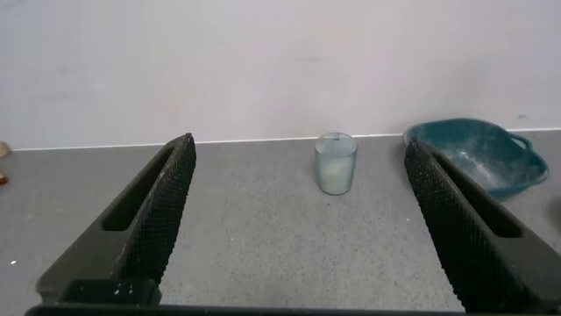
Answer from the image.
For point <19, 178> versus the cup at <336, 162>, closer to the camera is the cup at <336, 162>.
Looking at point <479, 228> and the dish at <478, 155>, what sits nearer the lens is point <479, 228>.
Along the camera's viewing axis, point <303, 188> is 626 mm out.
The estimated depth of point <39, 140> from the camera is 894 mm.
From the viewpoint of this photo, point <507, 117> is 672 mm away.
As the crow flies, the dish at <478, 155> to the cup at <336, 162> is 332 mm.
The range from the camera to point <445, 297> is 415 mm.
